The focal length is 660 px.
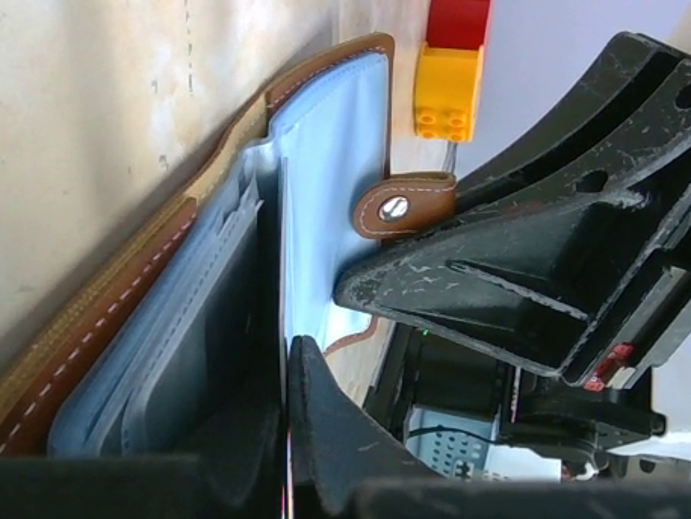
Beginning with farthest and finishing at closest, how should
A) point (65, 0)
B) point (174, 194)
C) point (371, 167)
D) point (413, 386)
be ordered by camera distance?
point (413, 386)
point (371, 167)
point (174, 194)
point (65, 0)

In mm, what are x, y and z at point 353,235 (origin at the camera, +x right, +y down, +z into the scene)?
(2, -7, 194)

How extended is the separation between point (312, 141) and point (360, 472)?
0.093 meters

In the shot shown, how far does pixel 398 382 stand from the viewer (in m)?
0.417

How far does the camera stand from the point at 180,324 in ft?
0.311

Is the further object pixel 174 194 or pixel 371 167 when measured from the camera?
pixel 371 167

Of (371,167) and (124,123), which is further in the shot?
(371,167)

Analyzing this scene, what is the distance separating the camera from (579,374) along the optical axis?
0.706 ft

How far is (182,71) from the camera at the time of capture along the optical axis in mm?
102

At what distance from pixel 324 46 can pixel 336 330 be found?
0.088 m

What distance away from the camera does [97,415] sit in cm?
7.7

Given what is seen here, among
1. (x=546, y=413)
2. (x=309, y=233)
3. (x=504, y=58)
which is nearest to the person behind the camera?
(x=309, y=233)

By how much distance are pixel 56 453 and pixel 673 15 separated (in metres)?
0.632

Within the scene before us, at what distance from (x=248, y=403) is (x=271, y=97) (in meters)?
0.067

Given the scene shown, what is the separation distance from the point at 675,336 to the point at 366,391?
192mm

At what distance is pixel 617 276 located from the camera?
0.204 metres

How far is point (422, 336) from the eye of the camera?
0.444 meters

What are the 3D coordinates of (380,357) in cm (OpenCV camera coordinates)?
(2.0, 5.9, 39.4)

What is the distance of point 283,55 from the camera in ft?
0.482

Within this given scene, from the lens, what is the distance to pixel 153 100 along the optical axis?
9.5cm

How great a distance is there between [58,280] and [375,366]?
0.313 metres

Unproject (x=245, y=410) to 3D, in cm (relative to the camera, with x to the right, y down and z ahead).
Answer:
(-1.5, 2.3, 9.8)
